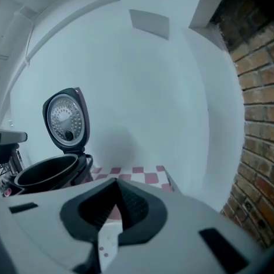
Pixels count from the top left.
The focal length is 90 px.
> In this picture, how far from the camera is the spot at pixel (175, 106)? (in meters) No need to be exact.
The spot at pixel (175, 106) sits about 0.43 meters away.
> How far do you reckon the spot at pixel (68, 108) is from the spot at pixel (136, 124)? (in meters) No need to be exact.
About 0.33 meters, straight-line.
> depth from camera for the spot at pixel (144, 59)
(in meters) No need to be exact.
It's 0.39 meters away.
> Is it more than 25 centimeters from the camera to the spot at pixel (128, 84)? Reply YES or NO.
YES
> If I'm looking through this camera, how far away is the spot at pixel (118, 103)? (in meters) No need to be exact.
The spot at pixel (118, 103) sits about 0.45 meters away.
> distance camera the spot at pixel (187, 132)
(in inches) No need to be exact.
I'd say 18 inches.
